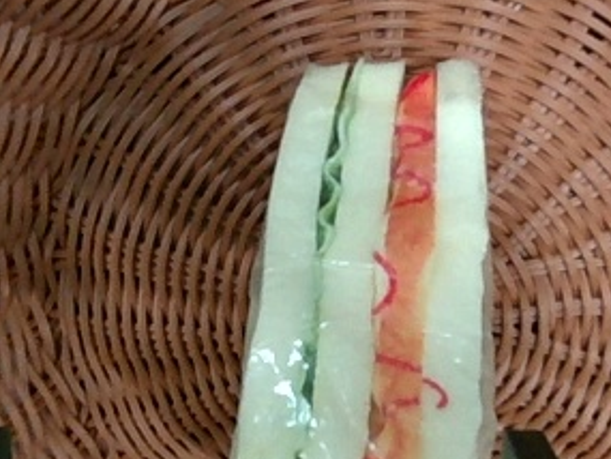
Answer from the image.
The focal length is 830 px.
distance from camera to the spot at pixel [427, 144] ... 19.7cm
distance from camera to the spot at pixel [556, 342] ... 24.8cm
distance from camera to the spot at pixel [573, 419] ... 25.7cm
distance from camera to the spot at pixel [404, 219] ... 18.9cm
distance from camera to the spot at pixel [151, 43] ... 23.8cm
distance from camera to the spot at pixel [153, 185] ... 24.5cm
